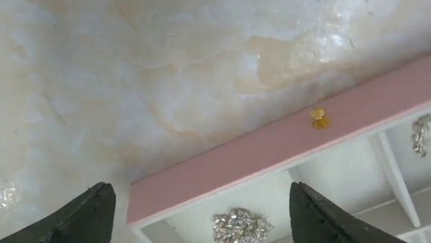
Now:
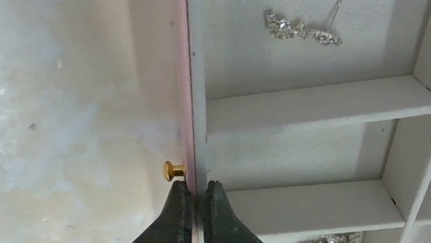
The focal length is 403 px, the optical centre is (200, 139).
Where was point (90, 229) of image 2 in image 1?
out of view
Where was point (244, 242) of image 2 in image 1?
on the gripper
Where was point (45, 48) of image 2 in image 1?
out of view
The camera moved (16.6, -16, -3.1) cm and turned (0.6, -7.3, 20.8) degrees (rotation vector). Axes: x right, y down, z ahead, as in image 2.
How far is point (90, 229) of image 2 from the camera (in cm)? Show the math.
Same point in image 1: out of view, so can't triangulate
Depth by eye ≈ 17.7 cm
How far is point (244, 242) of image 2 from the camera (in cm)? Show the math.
Same point in image 1: it moves with the camera, so can't triangulate
Depth by eye ≈ 8.9 cm
